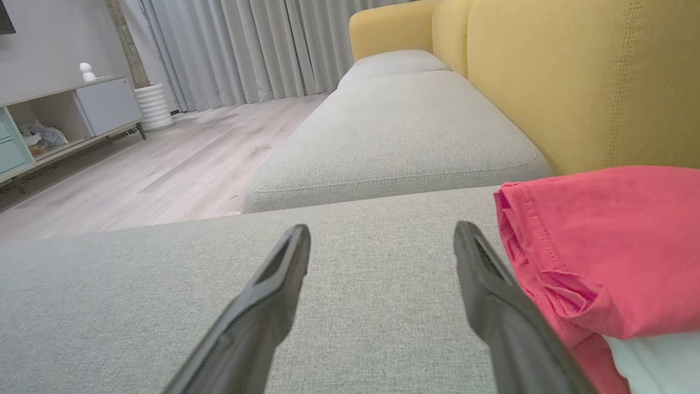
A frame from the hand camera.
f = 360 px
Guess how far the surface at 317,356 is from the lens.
0.22 meters.

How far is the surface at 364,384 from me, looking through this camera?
0.20 meters.

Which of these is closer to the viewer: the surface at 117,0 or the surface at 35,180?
The surface at 35,180.

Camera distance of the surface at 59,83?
2.64 meters.

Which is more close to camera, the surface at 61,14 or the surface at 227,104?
The surface at 61,14.

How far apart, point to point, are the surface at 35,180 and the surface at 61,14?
1.28 meters.

